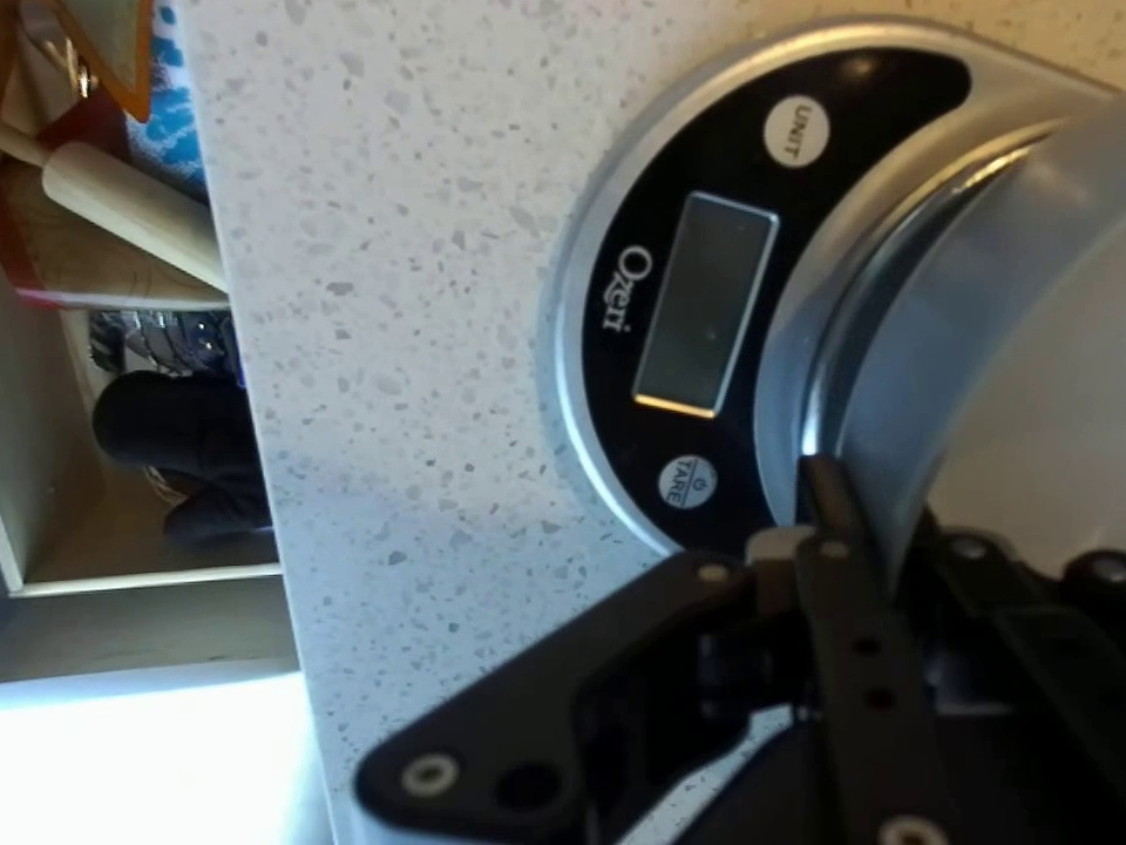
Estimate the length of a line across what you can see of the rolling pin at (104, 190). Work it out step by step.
Real size ≈ 5.9 cm
Endpoints: (89, 220), (120, 160)
Size in pixels = √((120 - 89)² + (220 - 160)²) = 68 px
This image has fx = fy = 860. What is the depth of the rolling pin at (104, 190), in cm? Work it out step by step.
Depth = focal length × real size / size in pixels = 860 × 5.9 / 68 = 74.6 cm
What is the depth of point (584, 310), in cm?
20.5
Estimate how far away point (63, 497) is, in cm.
88.7
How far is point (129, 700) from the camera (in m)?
0.834
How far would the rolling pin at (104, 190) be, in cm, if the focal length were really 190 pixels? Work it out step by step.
Depth = focal length × real size / size in pixels = 190 × 5.9 / 68 = 16.5 cm
